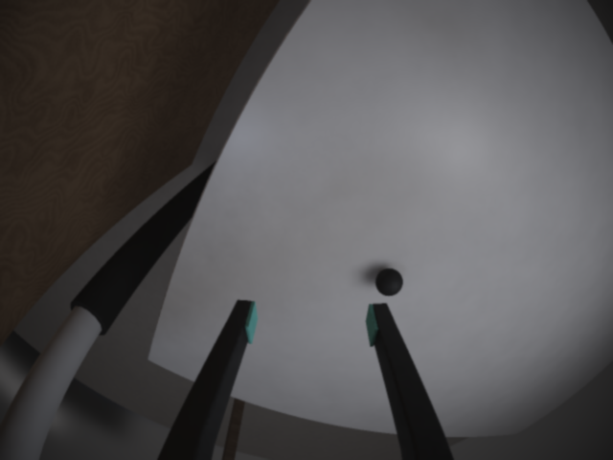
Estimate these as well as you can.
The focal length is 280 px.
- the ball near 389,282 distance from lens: 29 cm.
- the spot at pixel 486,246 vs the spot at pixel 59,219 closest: The spot at pixel 486,246.
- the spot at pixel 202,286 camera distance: 34 cm.
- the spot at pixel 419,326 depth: 37 cm.
